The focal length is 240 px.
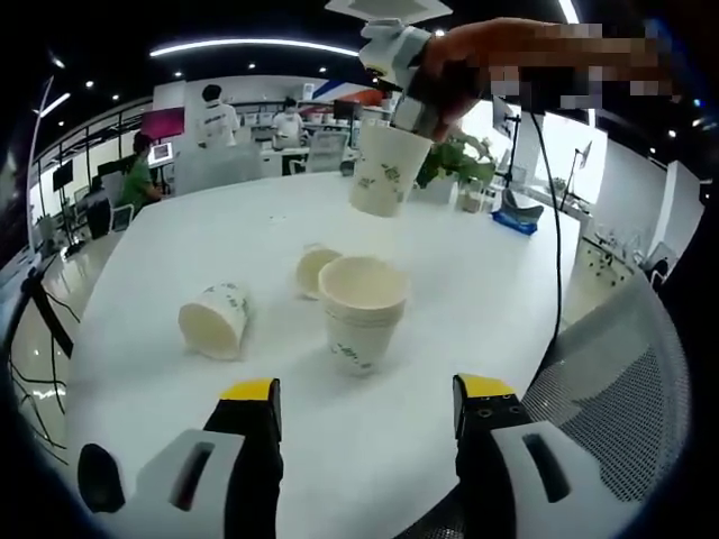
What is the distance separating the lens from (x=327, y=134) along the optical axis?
2170 millimetres

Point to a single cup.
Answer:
(315, 267)

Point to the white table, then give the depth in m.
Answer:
(202,247), 0.413 m

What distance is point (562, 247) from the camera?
62.2 cm

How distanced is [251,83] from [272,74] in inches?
19.01

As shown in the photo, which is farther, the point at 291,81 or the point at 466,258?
the point at 291,81

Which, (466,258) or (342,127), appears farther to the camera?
(342,127)

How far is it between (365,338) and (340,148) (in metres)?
2.60

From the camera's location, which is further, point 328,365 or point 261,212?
point 261,212

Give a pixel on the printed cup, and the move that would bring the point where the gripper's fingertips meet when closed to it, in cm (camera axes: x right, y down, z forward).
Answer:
(382, 171), offset (1.7, -13.5, 6.8)

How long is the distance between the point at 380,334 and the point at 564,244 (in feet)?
2.90

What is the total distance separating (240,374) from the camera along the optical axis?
200 millimetres

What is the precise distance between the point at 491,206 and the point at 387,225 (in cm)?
51.1

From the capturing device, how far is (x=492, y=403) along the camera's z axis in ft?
0.24

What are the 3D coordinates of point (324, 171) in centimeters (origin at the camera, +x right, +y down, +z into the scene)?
(-44.4, -104.6, 236.0)

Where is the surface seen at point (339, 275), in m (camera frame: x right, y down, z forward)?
(-0.022, 0.005, 0.203)

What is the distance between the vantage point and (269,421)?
70 millimetres

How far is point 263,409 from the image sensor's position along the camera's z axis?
0.249 ft

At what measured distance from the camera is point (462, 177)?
778mm

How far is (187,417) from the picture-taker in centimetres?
14.2
